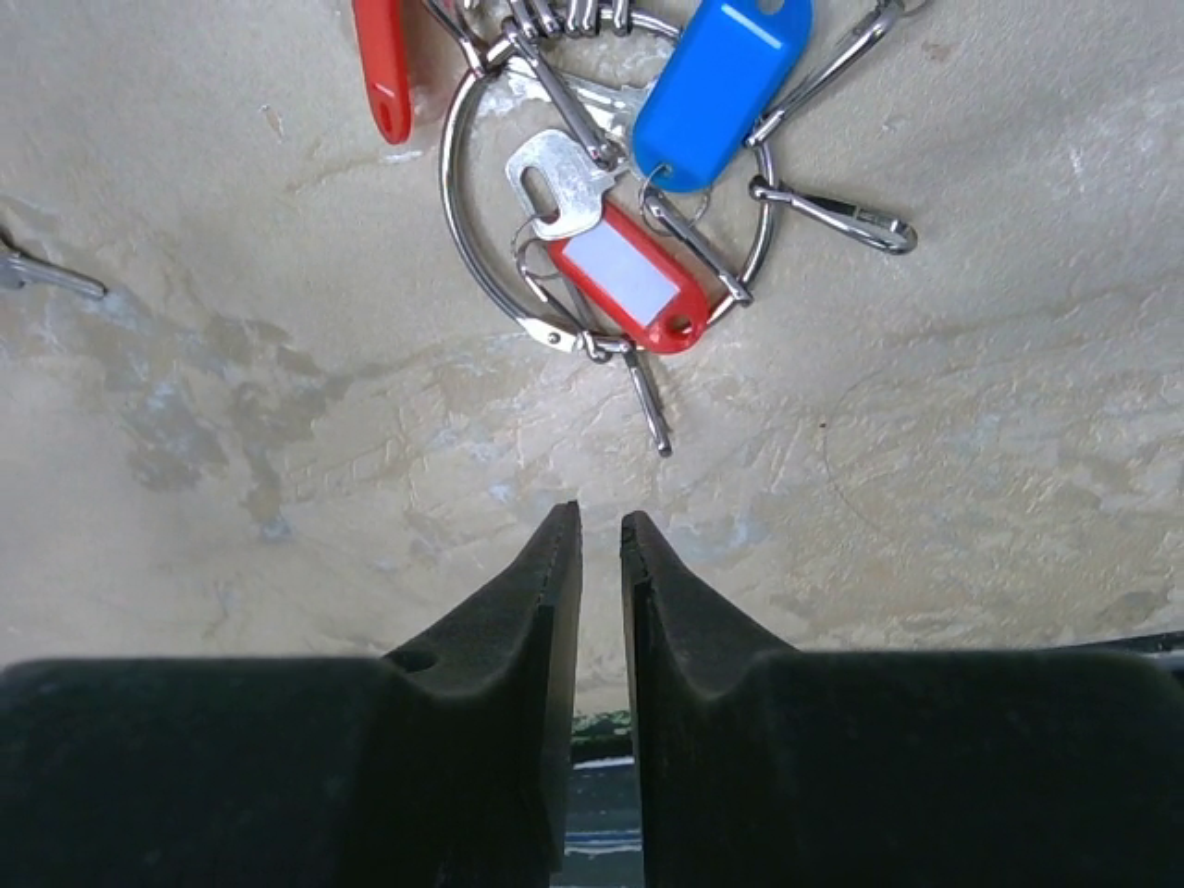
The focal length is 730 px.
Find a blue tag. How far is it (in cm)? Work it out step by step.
Location: (737, 50)
Endpoints: (673, 54), (760, 110)
Span in the image = sqrt((760 - 673)^2 + (110 - 54)^2) = 103 px
Actual span: about 2.1 cm
Depth = focal length * actual span / span in the image = 730 * 2.1 / 103 = 14.9 cm
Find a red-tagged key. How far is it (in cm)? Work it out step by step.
Location: (635, 282)
Endpoints: (585, 234), (697, 341)
Span in the image = sqrt((697 - 585)^2 + (341 - 234)^2) = 155 px
Actual span: about 3.9 cm
Depth = focal length * actual span / span in the image = 730 * 3.9 / 155 = 18.4 cm
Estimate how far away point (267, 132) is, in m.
0.192
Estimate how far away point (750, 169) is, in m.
0.167
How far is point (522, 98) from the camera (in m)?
0.170
